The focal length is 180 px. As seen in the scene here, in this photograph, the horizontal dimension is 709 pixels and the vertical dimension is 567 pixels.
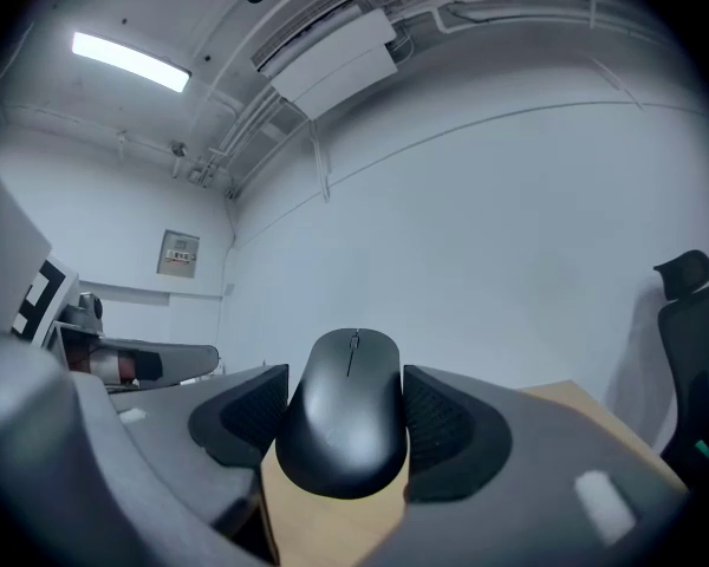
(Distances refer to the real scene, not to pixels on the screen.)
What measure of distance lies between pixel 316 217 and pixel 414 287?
0.931 m

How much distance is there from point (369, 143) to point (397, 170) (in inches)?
16.49

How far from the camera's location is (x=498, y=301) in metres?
0.672

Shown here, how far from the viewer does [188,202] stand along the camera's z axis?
171.1cm

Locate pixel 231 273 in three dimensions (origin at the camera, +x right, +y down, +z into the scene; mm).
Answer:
(-1639, -129, 2090)

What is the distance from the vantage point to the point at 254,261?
1804 mm

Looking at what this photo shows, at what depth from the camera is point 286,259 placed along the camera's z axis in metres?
1.478

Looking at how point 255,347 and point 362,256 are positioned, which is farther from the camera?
point 255,347

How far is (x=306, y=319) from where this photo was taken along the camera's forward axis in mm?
1261

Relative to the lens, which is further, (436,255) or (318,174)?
(318,174)

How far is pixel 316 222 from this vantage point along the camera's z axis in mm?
1334

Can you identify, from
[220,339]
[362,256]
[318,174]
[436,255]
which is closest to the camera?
[436,255]

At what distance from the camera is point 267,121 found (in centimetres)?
136.6

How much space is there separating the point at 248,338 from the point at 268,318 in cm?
46.8

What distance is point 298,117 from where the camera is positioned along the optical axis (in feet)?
4.843

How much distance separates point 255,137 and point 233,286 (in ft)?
6.061

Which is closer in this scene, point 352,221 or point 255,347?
point 352,221

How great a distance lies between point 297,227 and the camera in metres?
1.462

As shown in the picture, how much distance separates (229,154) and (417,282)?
8.122 ft

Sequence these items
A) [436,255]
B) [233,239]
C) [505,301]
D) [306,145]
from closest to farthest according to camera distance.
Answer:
1. [505,301]
2. [436,255]
3. [306,145]
4. [233,239]

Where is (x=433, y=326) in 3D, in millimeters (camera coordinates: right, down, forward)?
(376, 206, 812)

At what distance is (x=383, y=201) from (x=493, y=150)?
0.714 metres

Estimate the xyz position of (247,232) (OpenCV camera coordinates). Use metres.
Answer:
(-1.353, -0.652, 2.013)
